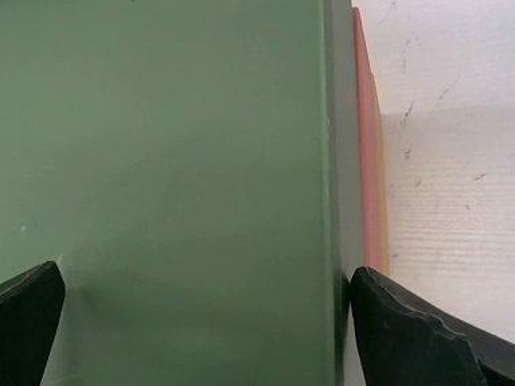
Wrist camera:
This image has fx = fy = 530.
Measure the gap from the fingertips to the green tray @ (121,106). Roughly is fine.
2 in, roughly.
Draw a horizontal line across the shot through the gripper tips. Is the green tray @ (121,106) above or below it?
In the shot, the green tray @ (121,106) is above the gripper tips.
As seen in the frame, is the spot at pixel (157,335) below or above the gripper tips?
The spot at pixel (157,335) appears below the gripper tips in the frame.
